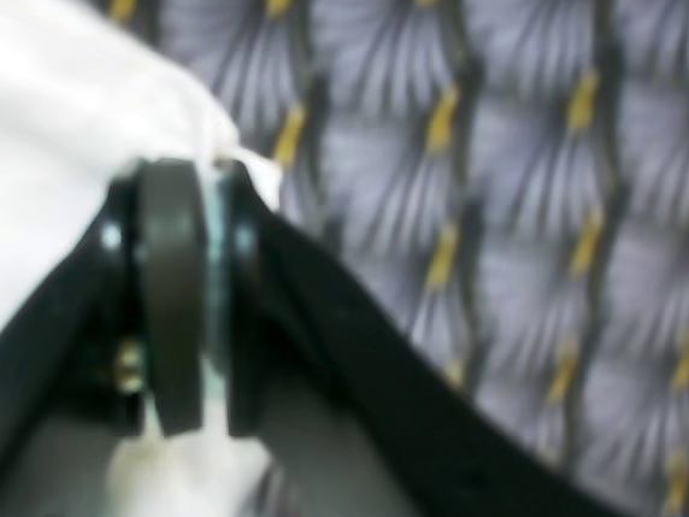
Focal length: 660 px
Operator: Work out which of the surface at (388, 439) and the surface at (552, 304) is closer to the camera.
Robot: The closer one is the surface at (388, 439).
Operator: depth of the surface at (419, 105)
In inches, please.
Robot: The camera is 5.0 inches from the surface at (419, 105).
Operator: Which one's further back, the surface at (451, 428) or the surface at (255, 241)?
Robot: The surface at (255, 241) is farther.
